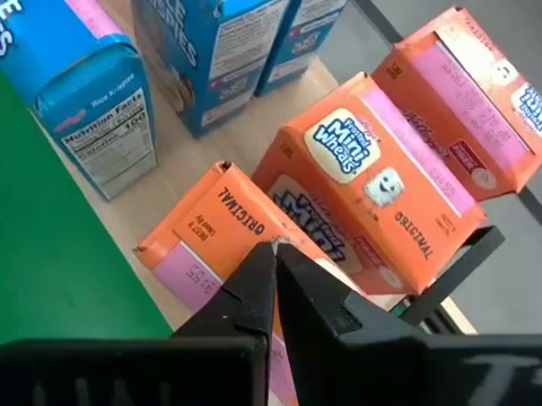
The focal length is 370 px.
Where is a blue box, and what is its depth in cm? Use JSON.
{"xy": [66, 56], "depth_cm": 11.3}
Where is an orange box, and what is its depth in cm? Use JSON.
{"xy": [478, 112], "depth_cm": 14.0}
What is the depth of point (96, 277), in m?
0.35
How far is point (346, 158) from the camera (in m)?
0.12
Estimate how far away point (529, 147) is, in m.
0.14
